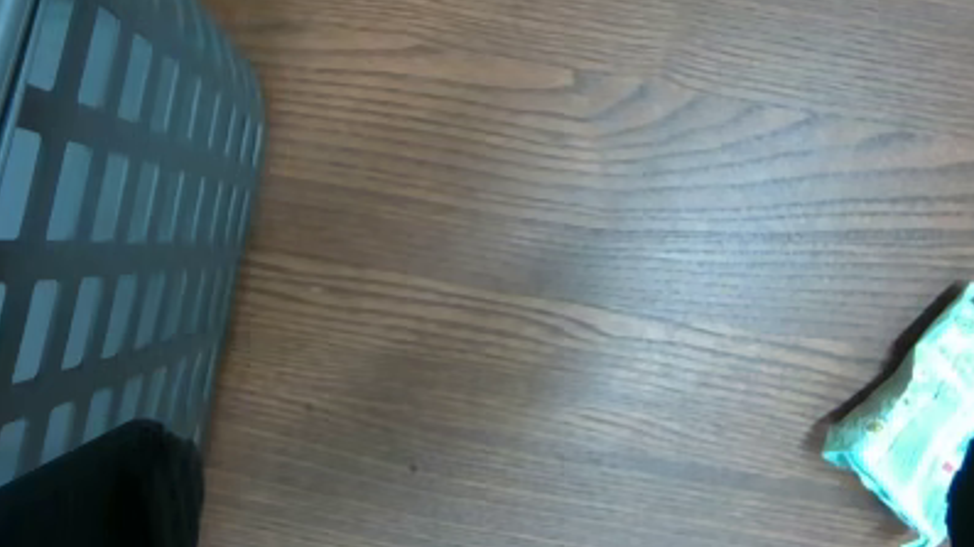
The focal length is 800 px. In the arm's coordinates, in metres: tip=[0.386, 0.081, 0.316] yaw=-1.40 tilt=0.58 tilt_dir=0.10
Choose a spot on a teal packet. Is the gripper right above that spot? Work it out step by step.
Teal packet: pixel (965, 391)
Where the gripper would land: (536, 327)
Error right in the picture ≈ 0.214 m
Error up in the picture ≈ -0.030 m
Picture right, in the arm's axes = (cos(yaw), sin(yaw)) = (cos(-1.40), sin(-1.40)) = (0.170, -0.985)
Picture up, in the arm's axes = (-sin(yaw), cos(yaw)) = (0.985, 0.170)
Move = error right × picture right + error up × picture up = 0.214 × (0.170, -0.985) + (-0.030) × (0.985, 0.170) = (0.007, -0.216) m
New position = tip + move = (0.386, 0.081) + (0.007, -0.216) = (0.393, -0.135) m
Distance to move = √(0.007² + (-0.216)²) = 0.216 m
Lined up (within 0.02 m)? 0.216 ≥ 0.02, so no
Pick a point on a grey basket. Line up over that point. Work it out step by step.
Grey basket: pixel (69, 239)
Where the gripper would land: (536, 327)
Error right in the picture ≈ -0.123 m
Error up in the picture ≈ 0.031 m
Picture right, in the arm's axes = (cos(yaw), sin(yaw)) = (cos(-1.40), sin(-1.40)) = (0.170, -0.985)
Picture up, in the arm's axes = (-sin(yaw), cos(yaw)) = (0.985, 0.170)
Move = error right × picture right + error up × picture up = -0.123 × (0.170, -0.985) + 0.031 × (0.985, 0.170) = (0.010, 0.126) m
New position = tip + move = (0.386, 0.081) + (0.010, 0.126) = (0.396, 0.207) m
Distance to move = √(0.010² + 0.126²) = 0.126 m
Lined up to begin with (within 0.02 m)? 0.126 ≥ 0.02, so no
